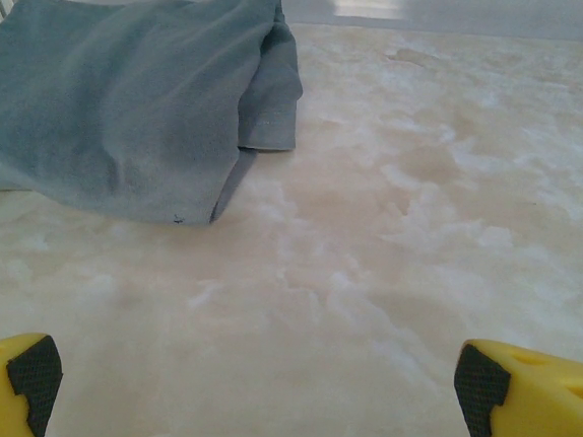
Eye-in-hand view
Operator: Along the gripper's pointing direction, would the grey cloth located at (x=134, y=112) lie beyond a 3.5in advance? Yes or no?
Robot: yes
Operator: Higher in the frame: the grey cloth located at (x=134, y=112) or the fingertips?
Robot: The grey cloth located at (x=134, y=112) is higher in the frame.
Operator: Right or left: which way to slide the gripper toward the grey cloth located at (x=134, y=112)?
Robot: Left, judging by the image.
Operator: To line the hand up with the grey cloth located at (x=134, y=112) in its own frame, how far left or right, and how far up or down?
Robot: It's 2.5in left and 1.1in up.
